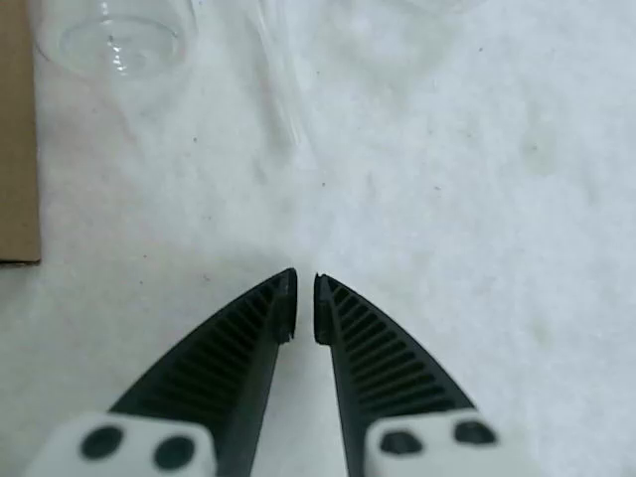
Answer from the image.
Input: Compute the depth of point column 158, row 272 in camera coordinates. Round it.
Output: 18 cm.
Input: Report the depth value at the box wall seen at column 15, row 130. Round it.
Output: 16 cm.
Input: From the camera, how far is point column 581, row 194? Round it.
Output: 22 cm.
Input: Can you tell how far point column 555, row 200 is from the camera? Round it.
Output: 22 cm.
Input: How far are the box wall seen at column 15, row 130 and point column 215, row 178 from each other? Round it.
Output: 7 cm.
Input: What is the Euclidean distance between point column 545, row 170 and point column 316, row 70? Round it.
Output: 12 cm.
